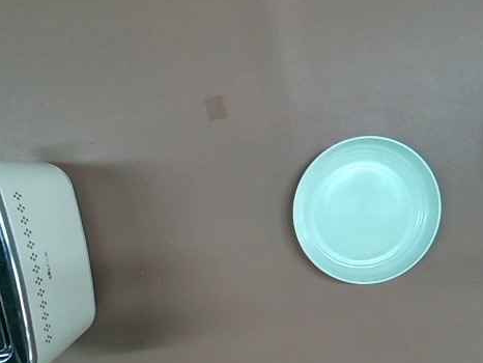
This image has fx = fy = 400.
The span of the mint-green plate at <368, 196> from edge to edge is eight inches.
Depth-wise, of the mint-green plate at <368, 196> and the toaster at <16, 208>, the nearer is the toaster.
